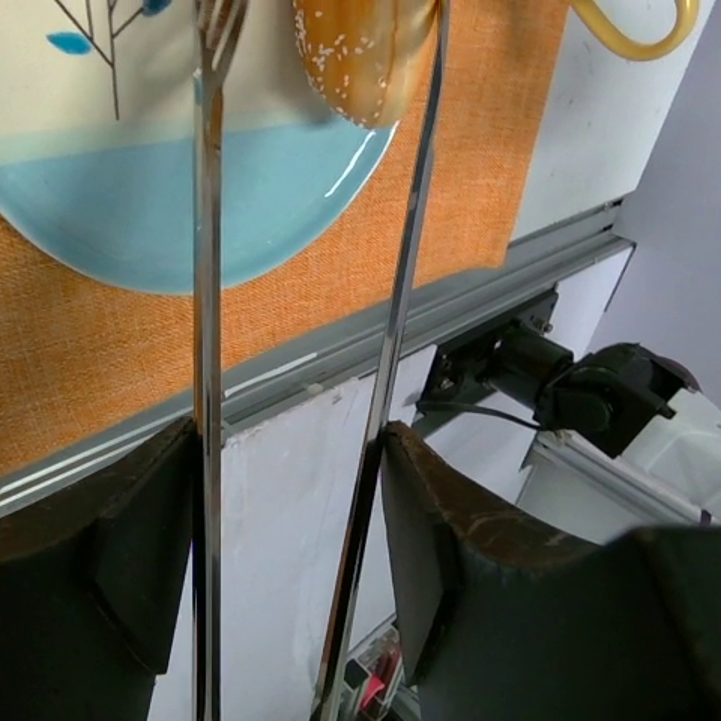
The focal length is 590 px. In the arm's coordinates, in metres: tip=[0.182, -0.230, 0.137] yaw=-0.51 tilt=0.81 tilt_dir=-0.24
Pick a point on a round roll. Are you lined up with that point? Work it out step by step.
Round roll: at (364, 48)
Going straight down, the gripper lands at: (88, 282)
Error right in the picture: about 0.096 m
Error up in the picture: about 0.065 m
Picture right, in the arm's axes = (cos(yaw), sin(yaw)) = (cos(-0.51), sin(-0.51)) = (0.873, -0.488)
Picture up, in the arm's axes = (-sin(yaw), cos(yaw)) = (0.488, 0.873)
Move = error right * picture right + error up * picture up = 0.096 * (0.873, -0.488) + 0.065 * (0.488, 0.873) = (0.116, 0.010) m
New position = tip + move = (0.182, -0.230) + (0.116, 0.010) = (0.298, -0.220) m
Distance to move = sqrt(0.116^2 + 0.010^2) = 0.116 m
Lined up (within 0.02 m)? 0.116 >= 0.02, so no
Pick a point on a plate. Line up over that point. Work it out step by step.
Plate: at (57, 101)
Going straight down, the gripper lands at: (88, 282)
Error right in the picture: about 0.007 m, after correcting for the viewing angle (in raw pixels, the point is left of the landing spot)
Error up in the picture: about 0.059 m
Picture right, in the arm's axes = (cos(yaw), sin(yaw)) = (cos(-0.51), sin(-0.51)) = (0.873, -0.488)
Picture up, in the arm's axes = (-sin(yaw), cos(yaw)) = (0.488, 0.873)
Move = error right * picture right + error up * picture up = 0.007 * (0.873, -0.488) + 0.059 * (0.488, 0.873) = (0.035, 0.048) m
New position = tip + move = (0.182, -0.230) + (0.035, 0.048) = (0.217, -0.182) m
Distance to move = sqrt(0.035^2 + 0.048^2) = 0.059 m
Already lined up (within 0.02 m)? 0.059 >= 0.02, so no
